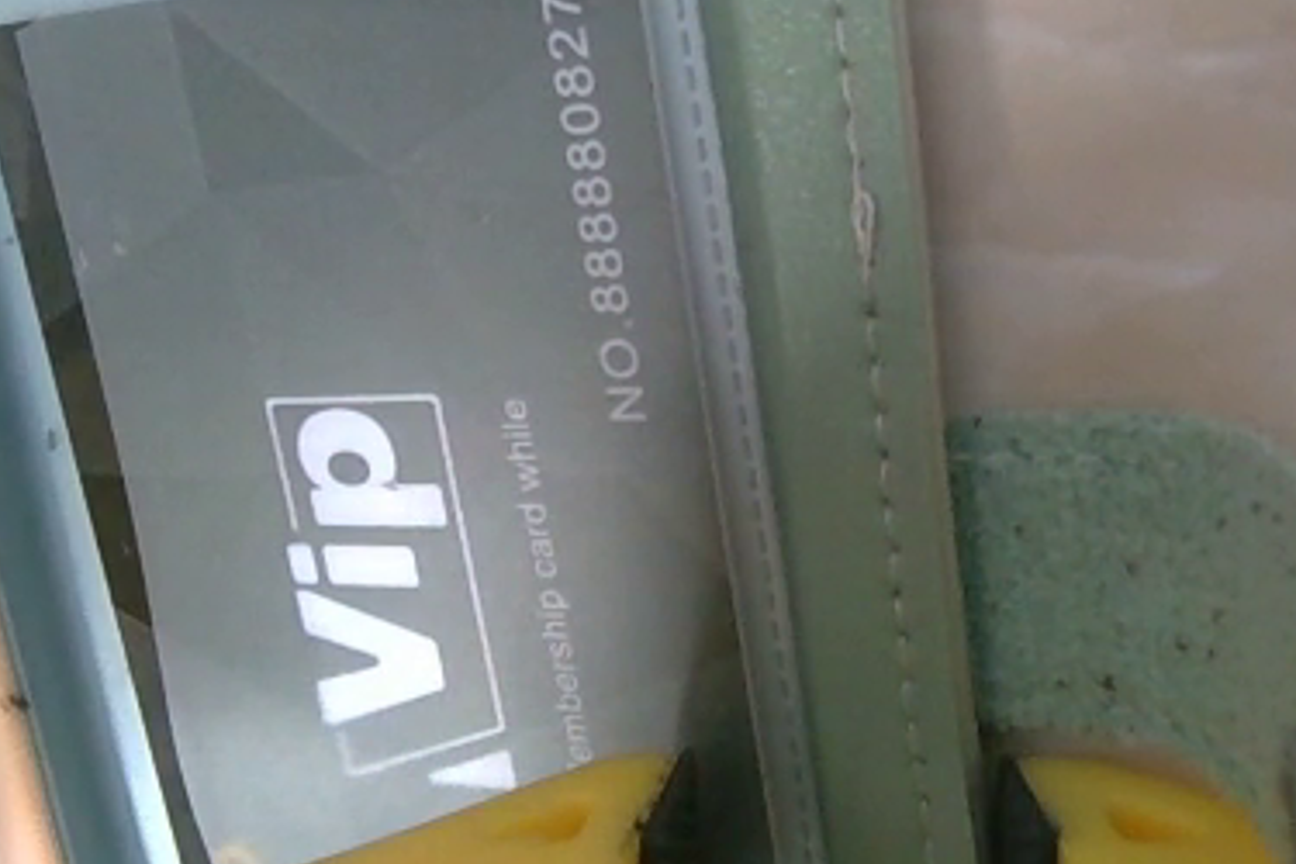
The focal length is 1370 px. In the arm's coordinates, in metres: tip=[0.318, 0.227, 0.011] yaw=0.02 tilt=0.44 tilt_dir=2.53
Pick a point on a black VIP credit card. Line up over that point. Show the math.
Black VIP credit card: at (378, 357)
Where the gripper would land: (853, 818)
Offset right in the picture ≈ -0.030 m
Offset up in the picture ≈ 0.032 m
Picture right, in the arm's axes = (cos(yaw), sin(yaw)) = (cos(0.02), sin(0.02)) = (1.000, 0.020)
Picture up, in the arm's axes = (-sin(yaw), cos(yaw)) = (-0.020, 1.000)
Move = offset right × picture right + offset up × picture up = -0.030 × (1.000, 0.020) + 0.032 × (-0.020, 1.000) = (-0.031, 0.031) m
New position = tip + move = (0.318, 0.227) + (-0.031, 0.031) = (0.287, 0.258) m
Distance to move = √((-0.031)² + 0.031²) = 0.044 m
Lined up to begin with (within 0.02 m)? 0.044 ≥ 0.02, so no
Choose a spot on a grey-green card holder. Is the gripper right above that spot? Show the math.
Grey-green card holder: at (855, 122)
Where the gripper would land: (853, 818)
Offset right in the picture ≈ 0.002 m
Offset up in the picture ≈ 0.048 m
Picture right, in the arm's axes = (cos(yaw), sin(yaw)) = (cos(0.02), sin(0.02)) = (1.000, 0.020)
Picture up, in the arm's axes = (-sin(yaw), cos(yaw)) = (-0.020, 1.000)
Move = offset right × picture right + offset up × picture up = 0.002 × (1.000, 0.020) + 0.048 × (-0.020, 1.000) = (0.001, 0.048) m
New position = tip + move = (0.318, 0.227) + (0.001, 0.048) = (0.319, 0.275) m
Distance to move = √(0.001² + 0.048²) = 0.048 m
Lined up (within 0.02 m)? 0.048 ≥ 0.02, so no
